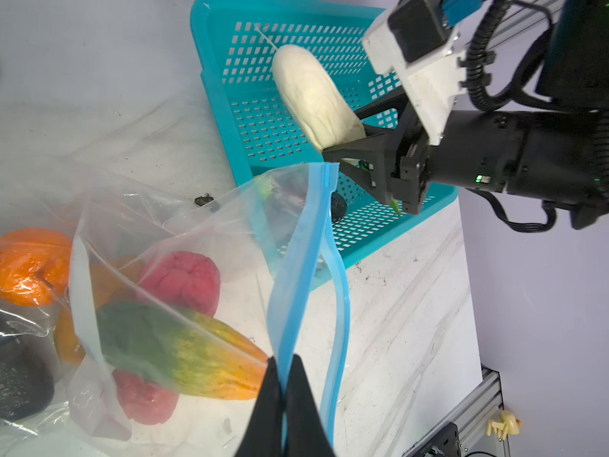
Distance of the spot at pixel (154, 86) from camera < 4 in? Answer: no
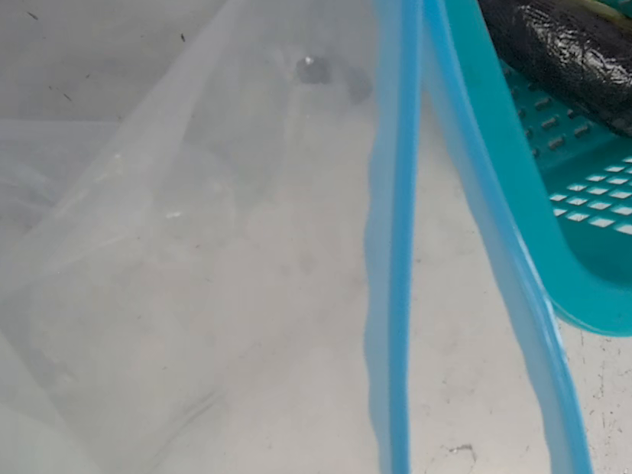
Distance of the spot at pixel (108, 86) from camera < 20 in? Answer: yes
